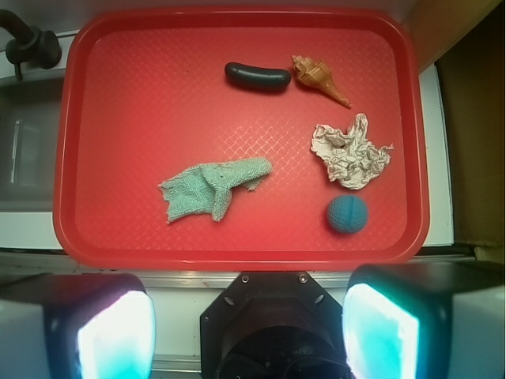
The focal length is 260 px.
Q: If you walked around to the far side and faced the camera, would the blue ball be on your right or left relative to the plastic pickle?
1. left
2. right
A: 1. left
Q: Suppose a robot must pull the blue ball, not push it, so it lines up with the image centre. Which side of the blue ball should the gripper hold, right or left?
1. right
2. left
A: 2. left
Q: Which way should the red tray located at (119, 253) slide to get closer to the centre of the photo, left or right?
1. left
2. right
A: 2. right
